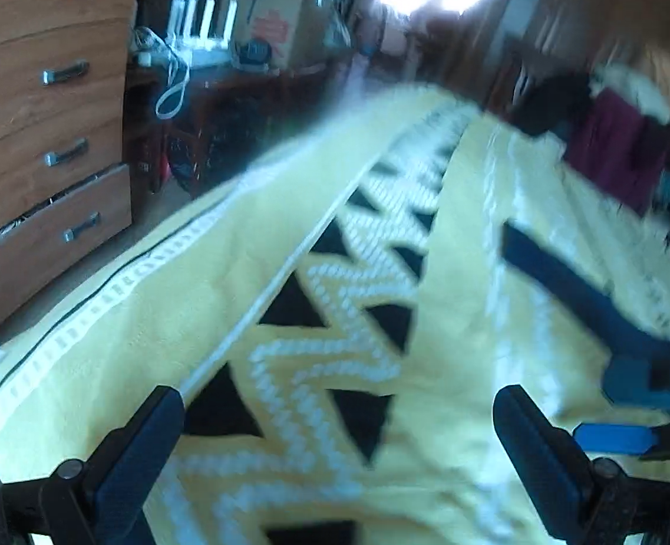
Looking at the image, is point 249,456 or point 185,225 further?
point 185,225

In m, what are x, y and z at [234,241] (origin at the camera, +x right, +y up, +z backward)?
(-0.062, 0.020, -0.219)

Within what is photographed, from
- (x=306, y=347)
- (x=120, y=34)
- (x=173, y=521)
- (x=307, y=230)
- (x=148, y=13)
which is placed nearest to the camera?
(x=173, y=521)

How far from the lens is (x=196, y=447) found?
12.3 cm

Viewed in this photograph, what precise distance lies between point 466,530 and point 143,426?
0.453 ft

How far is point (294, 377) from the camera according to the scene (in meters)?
0.162

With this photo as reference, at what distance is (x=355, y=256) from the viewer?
245 mm

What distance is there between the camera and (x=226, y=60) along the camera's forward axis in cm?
102.1

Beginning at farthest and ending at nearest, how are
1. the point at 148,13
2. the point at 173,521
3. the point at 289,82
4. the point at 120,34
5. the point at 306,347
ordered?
the point at 289,82
the point at 148,13
the point at 120,34
the point at 306,347
the point at 173,521

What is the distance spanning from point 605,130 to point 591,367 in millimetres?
1476

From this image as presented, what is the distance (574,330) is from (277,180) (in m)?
0.292

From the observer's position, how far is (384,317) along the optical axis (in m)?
0.211

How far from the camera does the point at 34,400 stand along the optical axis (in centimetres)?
10.7

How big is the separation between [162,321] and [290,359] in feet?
0.213

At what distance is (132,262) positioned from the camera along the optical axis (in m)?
0.186

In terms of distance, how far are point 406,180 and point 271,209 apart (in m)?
0.178

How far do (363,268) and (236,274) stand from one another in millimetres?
85

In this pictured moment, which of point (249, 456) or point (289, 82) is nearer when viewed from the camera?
point (249, 456)

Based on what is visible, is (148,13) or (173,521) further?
(148,13)

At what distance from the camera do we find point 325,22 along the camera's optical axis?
4.209 feet

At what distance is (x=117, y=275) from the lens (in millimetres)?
173

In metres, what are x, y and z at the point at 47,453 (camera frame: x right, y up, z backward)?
(-0.114, -0.069, -0.094)

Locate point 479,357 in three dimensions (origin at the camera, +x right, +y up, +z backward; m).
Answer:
(0.091, -0.053, -0.210)
